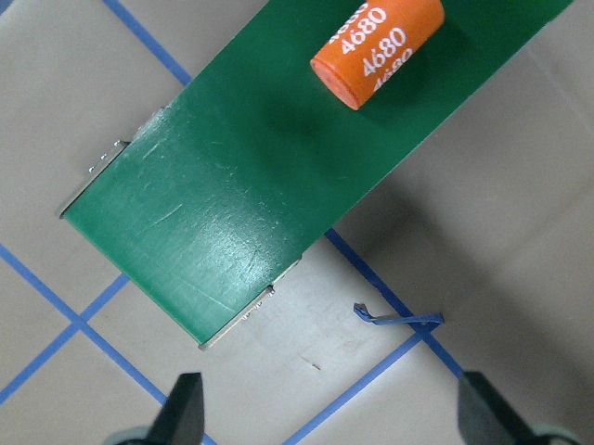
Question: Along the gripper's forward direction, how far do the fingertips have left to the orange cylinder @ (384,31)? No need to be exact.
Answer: roughly 12 centimetres

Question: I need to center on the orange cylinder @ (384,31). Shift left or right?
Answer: right

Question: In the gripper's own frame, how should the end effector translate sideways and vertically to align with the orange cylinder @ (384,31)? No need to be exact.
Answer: 4 centimetres to the right / 17 centimetres up

